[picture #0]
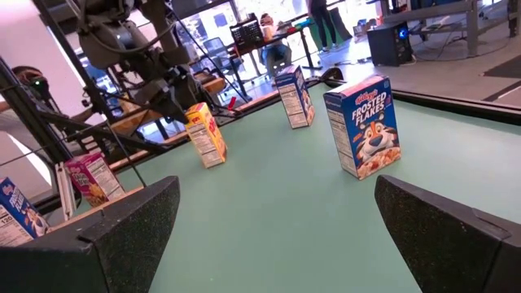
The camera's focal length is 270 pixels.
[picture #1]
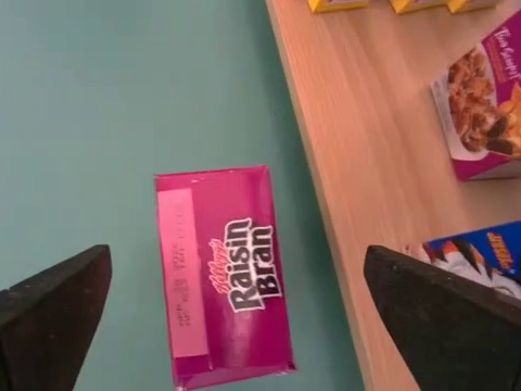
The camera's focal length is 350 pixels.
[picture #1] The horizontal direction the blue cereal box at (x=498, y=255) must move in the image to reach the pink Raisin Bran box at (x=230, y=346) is left.
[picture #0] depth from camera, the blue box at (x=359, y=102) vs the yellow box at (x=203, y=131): closer
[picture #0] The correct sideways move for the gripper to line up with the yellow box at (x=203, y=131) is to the left.
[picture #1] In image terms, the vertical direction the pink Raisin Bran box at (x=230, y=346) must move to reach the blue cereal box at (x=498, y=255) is up.
